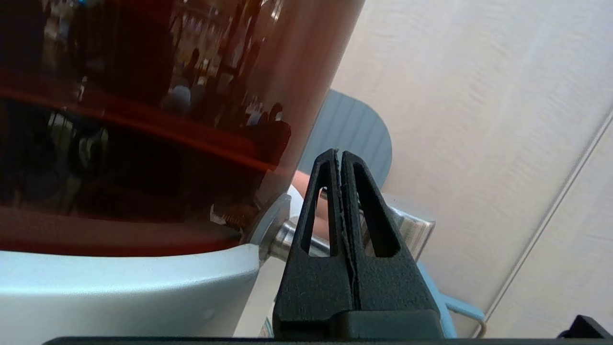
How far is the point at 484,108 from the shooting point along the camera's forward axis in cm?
97.6

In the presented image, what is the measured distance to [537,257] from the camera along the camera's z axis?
3.341ft

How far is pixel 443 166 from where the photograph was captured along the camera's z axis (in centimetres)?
101.1

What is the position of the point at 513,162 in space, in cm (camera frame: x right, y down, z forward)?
(66.0, -4.8, 98.8)

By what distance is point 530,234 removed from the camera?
101.3 cm

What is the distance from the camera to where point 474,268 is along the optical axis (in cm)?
106.0

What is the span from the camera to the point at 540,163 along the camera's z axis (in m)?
0.98

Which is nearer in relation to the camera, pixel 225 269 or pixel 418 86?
pixel 225 269

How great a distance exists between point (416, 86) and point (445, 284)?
0.69m

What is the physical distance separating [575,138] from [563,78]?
0.19 m

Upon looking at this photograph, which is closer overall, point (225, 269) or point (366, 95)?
point (225, 269)

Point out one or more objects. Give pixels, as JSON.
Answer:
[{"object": "tap", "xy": [412, 230]}]

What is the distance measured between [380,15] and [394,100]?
0.862 feet

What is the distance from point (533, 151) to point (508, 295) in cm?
49.6

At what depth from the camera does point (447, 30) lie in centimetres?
95.3

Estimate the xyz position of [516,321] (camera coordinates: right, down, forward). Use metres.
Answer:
(0.725, 0.500, 1.066)

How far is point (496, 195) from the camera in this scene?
1.01 metres
